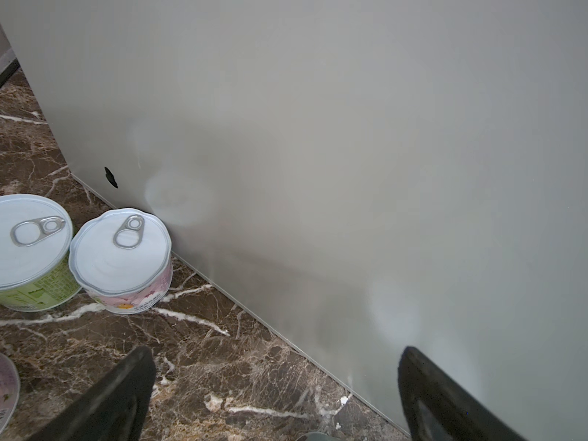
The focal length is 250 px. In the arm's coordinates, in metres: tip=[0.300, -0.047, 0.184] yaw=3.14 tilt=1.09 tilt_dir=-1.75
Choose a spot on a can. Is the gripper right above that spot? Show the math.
Can: pixel (121, 265)
Spot straight below the gripper: (213, 385)
Error right in the image: about -0.092 m
Error up in the image: about 0.077 m
Image right, in the arm's axes = (cos(yaw), sin(yaw)) = (cos(3.14), sin(3.14)) = (-1.000, 0.002)
Image up, in the arm's axes = (-sin(yaw), cos(yaw)) = (-0.002, -1.000)
Move = error right * image right + error up * image up = -0.092 * (-1.000, 0.002) + 0.077 * (-0.002, -1.000) = (0.092, -0.077) m
Goal = tip + move = (0.300, -0.047) + (0.092, -0.077) = (0.392, -0.124) m
Length of the move = sqrt(0.092^2 + (-0.077)^2) = 0.120 m
Lined up (within 0.02 m)? 0.120 >= 0.02, so no
